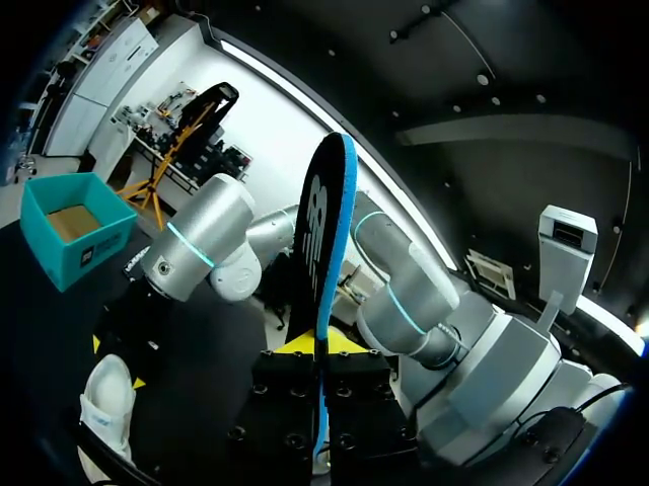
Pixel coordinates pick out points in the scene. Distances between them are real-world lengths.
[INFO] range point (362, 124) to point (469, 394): 3.2 m
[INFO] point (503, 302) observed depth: 2.9 m
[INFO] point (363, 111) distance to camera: 2.7 m
